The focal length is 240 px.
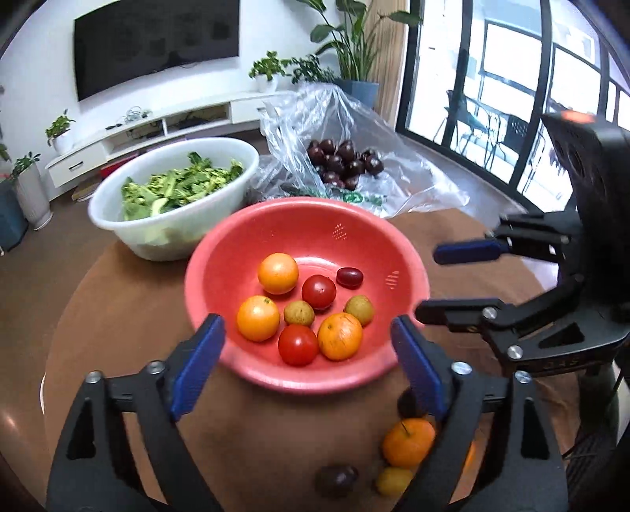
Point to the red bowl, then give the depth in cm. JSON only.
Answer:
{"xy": [221, 251], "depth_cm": 20.8}

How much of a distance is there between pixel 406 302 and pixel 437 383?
0.121m

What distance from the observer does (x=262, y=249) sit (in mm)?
249

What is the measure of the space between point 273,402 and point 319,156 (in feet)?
1.078

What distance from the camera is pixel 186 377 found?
0.069m

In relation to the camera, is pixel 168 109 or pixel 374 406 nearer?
pixel 374 406

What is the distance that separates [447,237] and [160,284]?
1.264 feet

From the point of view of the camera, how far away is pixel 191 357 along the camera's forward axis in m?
0.077

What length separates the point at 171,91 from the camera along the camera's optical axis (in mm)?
1381

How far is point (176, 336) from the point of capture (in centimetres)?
19.3

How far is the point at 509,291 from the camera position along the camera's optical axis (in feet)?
0.796

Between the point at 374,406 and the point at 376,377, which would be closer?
the point at 376,377

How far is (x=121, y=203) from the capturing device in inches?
10.69

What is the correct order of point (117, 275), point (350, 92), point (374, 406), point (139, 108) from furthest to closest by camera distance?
point (350, 92) → point (139, 108) → point (117, 275) → point (374, 406)

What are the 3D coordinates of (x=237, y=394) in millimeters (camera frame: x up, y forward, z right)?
(-111, 163, -55)

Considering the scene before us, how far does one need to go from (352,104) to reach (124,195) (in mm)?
374

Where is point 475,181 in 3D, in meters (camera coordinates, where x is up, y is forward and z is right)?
(0.618, 1.672, 1.451)

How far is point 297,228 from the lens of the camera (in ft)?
0.855
